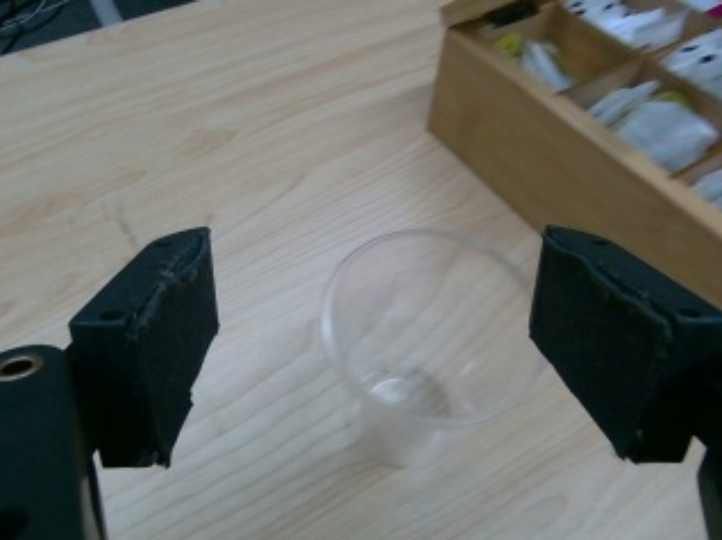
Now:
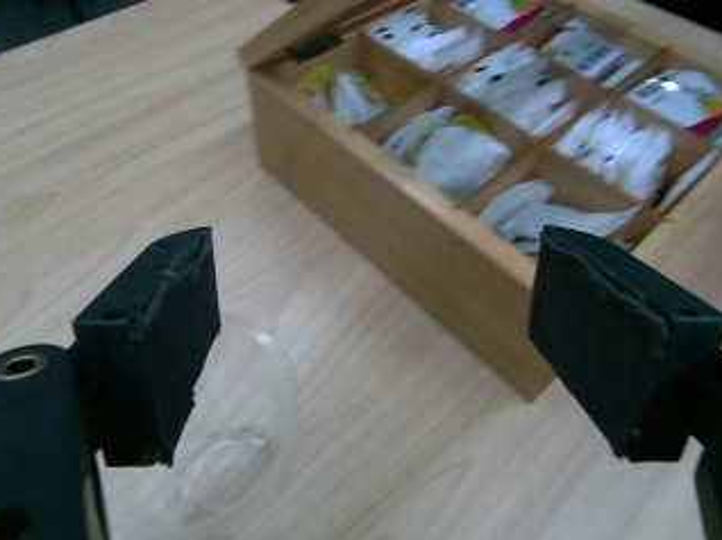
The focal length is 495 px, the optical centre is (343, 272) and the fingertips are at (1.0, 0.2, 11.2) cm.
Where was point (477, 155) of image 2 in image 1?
[684, 134]
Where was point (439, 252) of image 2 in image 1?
[639, 224]
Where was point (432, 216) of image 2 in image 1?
[647, 184]
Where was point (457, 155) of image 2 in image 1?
[662, 131]
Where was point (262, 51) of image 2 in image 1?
[465, 12]
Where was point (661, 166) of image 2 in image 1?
out of view
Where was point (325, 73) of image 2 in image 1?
[516, 42]
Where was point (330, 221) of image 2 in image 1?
[499, 189]
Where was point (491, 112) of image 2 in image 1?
[702, 91]
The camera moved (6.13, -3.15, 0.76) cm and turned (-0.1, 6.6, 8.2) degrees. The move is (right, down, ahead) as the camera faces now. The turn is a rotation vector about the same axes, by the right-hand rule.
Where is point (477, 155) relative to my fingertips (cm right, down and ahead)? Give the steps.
Same point in image 1: (684, 134)
Lens distortion: small
With the camera's turn undone = (684, 134) rotated by (0.1, -6.6, -8.2) degrees = (585, 102)
Disparity in x = 585 - 477 = 108 px
Pixels from centre = 585 - 343 = 242 px
Depth = (focal length * move right - pixels from centre * move ahead) / disparity = (495 * 6.13 - 242 * 0.76) / 108 = (3034.35 - 183.92) / 108 = 2850.43 / 108 = 26.4 cm
Right of the camera = (x - centre x) * depth / focal length = (477 - 343) * 26.4 / 495 = 7.1 cm
Down from the camera = (y - centre y) * depth / focal length = (155 - 272) * 26.4 / 495 = -6.2 cm
From the fingertips = (right, down, depth) - fingertips = (7.1, -6.2, 26.4) - (1.0, 0.2, 11.2) = (6.1, -6.4, 15.2) cm
Between the fingers? no
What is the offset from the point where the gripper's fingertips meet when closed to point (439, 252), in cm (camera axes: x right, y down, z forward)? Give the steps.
Same point in image 1: (639, 224)
Lens distortion: small
With the camera's turn undone = (639, 224) rotated by (0.1, -6.6, -8.2) degrees = (557, 191)
Disparity in x = 557 - 439 = 118 px
Pixels from centre = 557 - 343 = 214 px
Depth = (focal length * move right - pixels from centre * move ahead) / disparity = (495 * 6.13 - 214 * 0.76) / 118 = (3034.35 - 162.64) / 118 = 2871.71 / 118 = 24.3 cm
Right of the camera = (x - centre x) * depth / focal length = (439 - 343) * 24.3 / 495 = 4.7 cm
Down from the camera = (y - centre y) * depth / focal length = (252 - 272) * 24.3 / 495 = -1.0 cm
From the fingertips = (right, down, depth) - fingertips = (4.7, -1.0, 24.3) - (1.0, 0.2, 11.2) = (3.7, -1.2, 13.1) cm
Between the fingers? no
